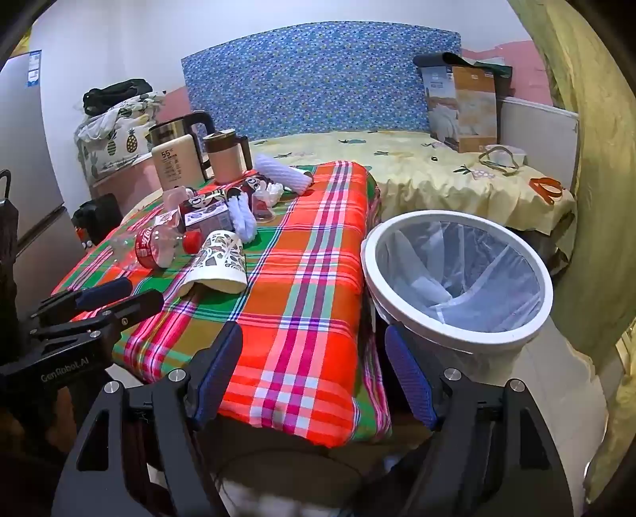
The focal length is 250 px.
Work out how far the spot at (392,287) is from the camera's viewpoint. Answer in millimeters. It's roughly 313mm from the lens.
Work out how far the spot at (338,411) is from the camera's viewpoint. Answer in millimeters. It's roughly 148mm from the lens.
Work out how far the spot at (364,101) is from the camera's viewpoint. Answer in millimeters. It's roughly 1262mm from the lens.
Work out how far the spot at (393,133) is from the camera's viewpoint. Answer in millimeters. It's roughly 1295mm from the lens.
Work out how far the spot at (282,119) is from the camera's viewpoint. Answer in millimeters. It's roughly 1383mm from the lens.
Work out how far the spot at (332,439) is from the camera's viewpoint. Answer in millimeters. It's roughly 134mm from the lens.
